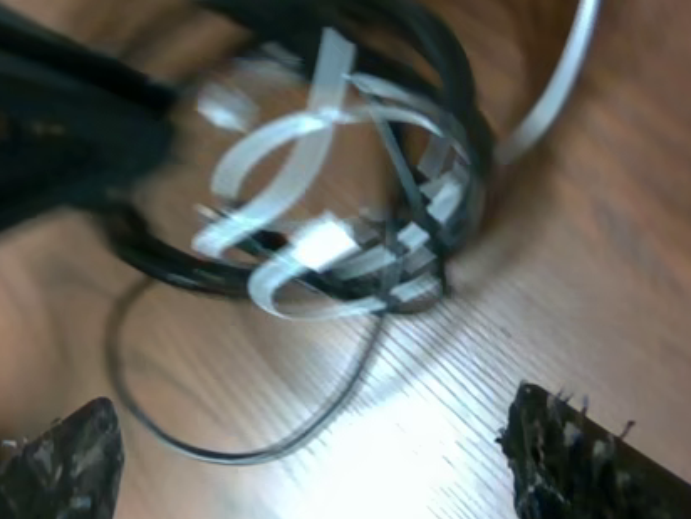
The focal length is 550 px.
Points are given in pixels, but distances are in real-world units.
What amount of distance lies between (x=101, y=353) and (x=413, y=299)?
0.701 ft

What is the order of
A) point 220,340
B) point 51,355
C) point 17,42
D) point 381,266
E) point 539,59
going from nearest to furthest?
1. point 17,42
2. point 539,59
3. point 381,266
4. point 220,340
5. point 51,355

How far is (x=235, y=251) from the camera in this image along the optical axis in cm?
28.3

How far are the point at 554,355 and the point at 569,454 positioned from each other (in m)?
0.140

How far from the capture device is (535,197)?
214 mm

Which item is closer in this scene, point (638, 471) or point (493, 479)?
point (638, 471)

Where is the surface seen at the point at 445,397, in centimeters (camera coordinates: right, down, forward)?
(4.1, 5.7, 23.2)

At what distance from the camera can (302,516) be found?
0.266m

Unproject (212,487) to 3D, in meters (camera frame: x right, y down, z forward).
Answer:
(-0.073, 0.124, 0.293)

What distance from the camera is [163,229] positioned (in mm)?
310

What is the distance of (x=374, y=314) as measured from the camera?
0.246 metres

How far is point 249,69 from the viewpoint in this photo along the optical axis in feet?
0.913

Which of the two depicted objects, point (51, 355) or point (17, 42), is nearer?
point (17, 42)

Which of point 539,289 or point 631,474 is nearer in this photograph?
point 631,474

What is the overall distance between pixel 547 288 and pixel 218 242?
164mm

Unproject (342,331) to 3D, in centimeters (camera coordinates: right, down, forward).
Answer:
(-0.2, 3.3, 25.4)

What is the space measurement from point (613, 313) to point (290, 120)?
0.163 meters

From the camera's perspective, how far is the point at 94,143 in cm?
12.5

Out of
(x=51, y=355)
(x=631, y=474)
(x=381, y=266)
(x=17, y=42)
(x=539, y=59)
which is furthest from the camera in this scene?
(x=51, y=355)

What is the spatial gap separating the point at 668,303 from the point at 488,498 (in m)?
0.101

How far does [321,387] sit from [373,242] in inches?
2.92

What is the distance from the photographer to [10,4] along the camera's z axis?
384mm

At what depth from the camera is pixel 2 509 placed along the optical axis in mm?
61
